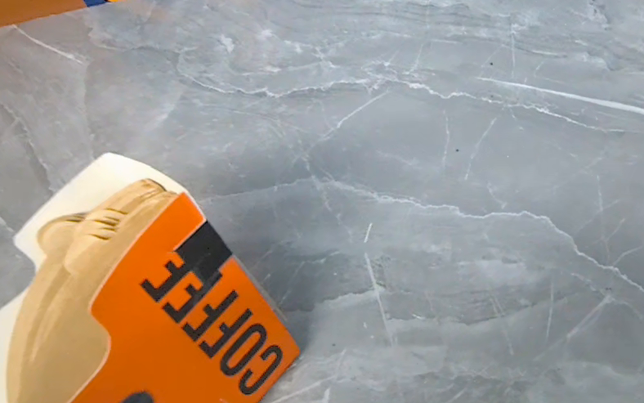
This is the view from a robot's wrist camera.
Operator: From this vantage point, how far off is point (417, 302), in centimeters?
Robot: About 28.9 cm.
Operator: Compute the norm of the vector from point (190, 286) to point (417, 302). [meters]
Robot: About 0.115 m.
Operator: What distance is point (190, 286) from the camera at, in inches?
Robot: About 9.0 in.
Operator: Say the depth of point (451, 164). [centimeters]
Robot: About 32.7 cm.
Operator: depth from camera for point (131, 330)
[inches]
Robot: About 8.6 in.
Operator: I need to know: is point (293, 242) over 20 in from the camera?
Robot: Nope.
